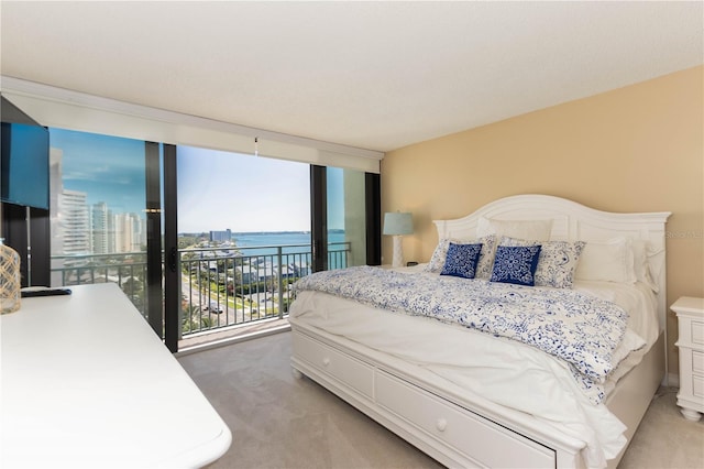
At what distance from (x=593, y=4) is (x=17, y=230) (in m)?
4.12

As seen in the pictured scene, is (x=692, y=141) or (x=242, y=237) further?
(x=242, y=237)

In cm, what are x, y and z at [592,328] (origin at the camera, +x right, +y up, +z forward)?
(102, -40, 139)

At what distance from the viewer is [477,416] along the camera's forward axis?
151 cm

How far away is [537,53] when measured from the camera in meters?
2.17

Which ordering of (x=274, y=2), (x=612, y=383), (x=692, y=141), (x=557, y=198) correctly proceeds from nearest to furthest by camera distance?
(x=612, y=383) < (x=274, y=2) < (x=692, y=141) < (x=557, y=198)

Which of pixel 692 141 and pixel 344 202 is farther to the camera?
pixel 344 202

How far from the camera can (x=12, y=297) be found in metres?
1.34

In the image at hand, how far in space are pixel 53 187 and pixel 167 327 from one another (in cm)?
155

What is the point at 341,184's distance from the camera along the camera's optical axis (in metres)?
4.70

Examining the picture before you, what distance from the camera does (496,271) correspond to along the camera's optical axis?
2.60 m

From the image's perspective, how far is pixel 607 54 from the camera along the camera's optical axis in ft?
7.21

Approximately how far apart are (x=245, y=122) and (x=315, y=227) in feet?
4.99

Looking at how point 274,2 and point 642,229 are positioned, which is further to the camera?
point 642,229

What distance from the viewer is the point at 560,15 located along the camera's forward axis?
1.80 m

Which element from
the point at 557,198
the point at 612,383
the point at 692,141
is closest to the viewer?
the point at 612,383

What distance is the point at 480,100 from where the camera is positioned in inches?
117

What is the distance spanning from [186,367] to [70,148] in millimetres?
2154

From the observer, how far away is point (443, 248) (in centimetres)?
332

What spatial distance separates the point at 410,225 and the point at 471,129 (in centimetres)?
133

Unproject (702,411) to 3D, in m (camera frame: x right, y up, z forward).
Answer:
(2.16, -1.09, 2.02)

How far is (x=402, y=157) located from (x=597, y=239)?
8.48 ft

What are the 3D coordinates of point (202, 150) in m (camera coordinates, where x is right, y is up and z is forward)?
(-1.66, 0.93, 3.64)
